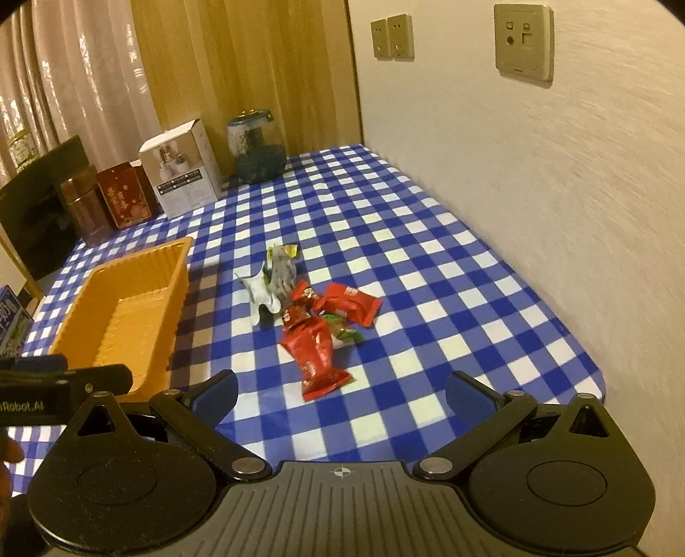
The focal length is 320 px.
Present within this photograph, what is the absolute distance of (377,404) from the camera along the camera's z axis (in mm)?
283

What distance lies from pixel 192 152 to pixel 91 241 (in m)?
0.364

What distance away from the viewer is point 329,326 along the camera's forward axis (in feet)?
1.105

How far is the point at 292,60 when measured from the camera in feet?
2.011

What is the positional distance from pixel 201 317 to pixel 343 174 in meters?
0.440

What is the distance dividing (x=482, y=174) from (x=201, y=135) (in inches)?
23.26

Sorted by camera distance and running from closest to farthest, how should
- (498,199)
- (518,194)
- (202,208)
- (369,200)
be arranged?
(518,194) → (498,199) → (369,200) → (202,208)

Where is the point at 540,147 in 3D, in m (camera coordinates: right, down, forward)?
(0.213, -0.161, 0.268)

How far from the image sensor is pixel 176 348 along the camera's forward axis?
36.8 centimetres

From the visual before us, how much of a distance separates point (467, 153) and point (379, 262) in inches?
8.22

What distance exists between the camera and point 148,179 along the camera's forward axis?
639 mm

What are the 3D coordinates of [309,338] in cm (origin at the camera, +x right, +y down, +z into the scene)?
(-3.1, 3.9, 30.3)

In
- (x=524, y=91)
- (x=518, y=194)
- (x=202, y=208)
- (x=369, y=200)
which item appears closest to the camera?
(x=524, y=91)

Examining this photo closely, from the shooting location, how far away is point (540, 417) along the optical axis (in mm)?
72

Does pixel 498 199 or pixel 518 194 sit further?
pixel 498 199

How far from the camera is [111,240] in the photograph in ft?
2.104

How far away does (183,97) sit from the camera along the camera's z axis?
59.0 centimetres

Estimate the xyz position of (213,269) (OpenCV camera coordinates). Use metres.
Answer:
(-0.203, -0.044, 0.479)

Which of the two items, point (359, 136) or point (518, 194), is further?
point (359, 136)

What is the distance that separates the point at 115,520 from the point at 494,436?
81 mm

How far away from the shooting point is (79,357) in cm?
34.2

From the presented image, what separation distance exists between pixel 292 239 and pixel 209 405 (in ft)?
1.407

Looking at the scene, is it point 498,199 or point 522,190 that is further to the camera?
point 498,199
